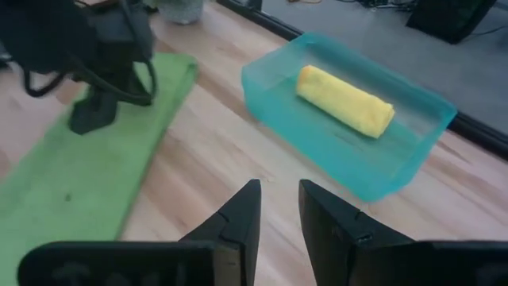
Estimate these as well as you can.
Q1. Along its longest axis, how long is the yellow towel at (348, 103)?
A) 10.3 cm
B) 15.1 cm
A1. B) 15.1 cm

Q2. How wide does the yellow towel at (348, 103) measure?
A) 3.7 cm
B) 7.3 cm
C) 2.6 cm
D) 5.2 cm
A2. D) 5.2 cm

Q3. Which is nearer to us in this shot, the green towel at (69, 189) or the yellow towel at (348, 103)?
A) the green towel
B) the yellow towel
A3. A) the green towel

